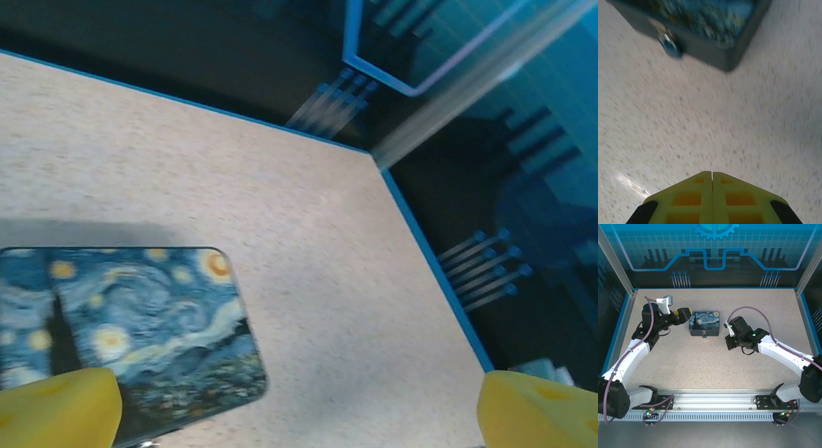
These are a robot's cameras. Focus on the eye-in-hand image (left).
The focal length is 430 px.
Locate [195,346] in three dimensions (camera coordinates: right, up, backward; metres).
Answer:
(-0.073, -0.087, -0.297)

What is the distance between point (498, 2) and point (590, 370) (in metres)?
0.600

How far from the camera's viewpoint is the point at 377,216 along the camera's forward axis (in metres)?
0.765

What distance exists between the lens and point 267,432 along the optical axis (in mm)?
382

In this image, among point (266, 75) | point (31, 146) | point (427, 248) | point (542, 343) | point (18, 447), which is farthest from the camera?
point (427, 248)

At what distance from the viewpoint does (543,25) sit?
0.721 meters

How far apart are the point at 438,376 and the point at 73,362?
0.529 m

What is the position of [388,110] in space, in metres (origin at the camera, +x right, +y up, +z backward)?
(0.170, 0.217, -0.818)

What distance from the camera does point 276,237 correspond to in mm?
545

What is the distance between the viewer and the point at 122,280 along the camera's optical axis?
0.939 feet

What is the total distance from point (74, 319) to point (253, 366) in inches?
5.21

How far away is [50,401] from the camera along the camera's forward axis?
7.1cm

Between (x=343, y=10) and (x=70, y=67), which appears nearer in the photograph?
(x=70, y=67)

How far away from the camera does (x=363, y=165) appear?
84.9 cm

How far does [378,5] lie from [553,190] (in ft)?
1.407

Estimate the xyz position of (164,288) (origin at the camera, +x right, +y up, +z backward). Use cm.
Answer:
(-9.8, -4.7, -30.5)

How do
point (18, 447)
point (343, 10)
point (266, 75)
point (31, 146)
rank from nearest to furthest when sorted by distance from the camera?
point (18, 447), point (31, 146), point (343, 10), point (266, 75)

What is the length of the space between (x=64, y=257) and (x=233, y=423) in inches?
8.08

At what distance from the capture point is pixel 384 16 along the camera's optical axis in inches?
23.80

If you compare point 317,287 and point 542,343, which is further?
point 542,343

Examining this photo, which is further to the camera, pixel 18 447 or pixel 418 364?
pixel 418 364

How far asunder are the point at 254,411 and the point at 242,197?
10.33 inches

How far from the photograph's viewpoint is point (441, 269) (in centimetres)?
84.7
